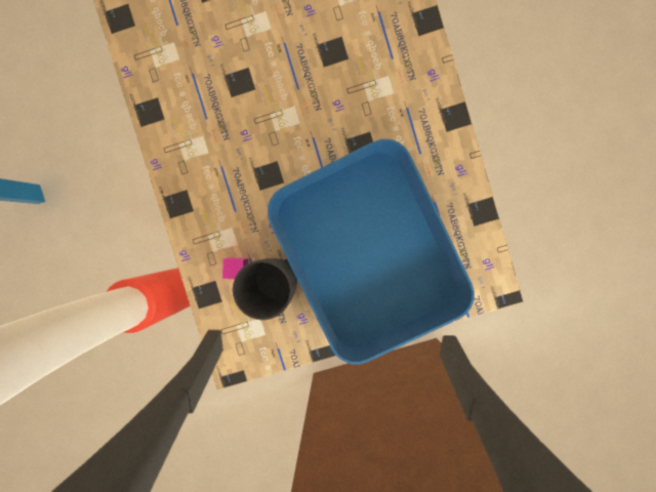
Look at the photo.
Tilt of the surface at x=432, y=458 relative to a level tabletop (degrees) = 90
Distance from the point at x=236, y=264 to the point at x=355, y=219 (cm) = 20.3
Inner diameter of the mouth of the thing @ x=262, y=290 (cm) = 7.7
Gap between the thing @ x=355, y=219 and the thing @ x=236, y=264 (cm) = 7.1
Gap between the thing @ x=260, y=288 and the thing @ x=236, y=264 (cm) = 0.9
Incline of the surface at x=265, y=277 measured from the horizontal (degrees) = 0
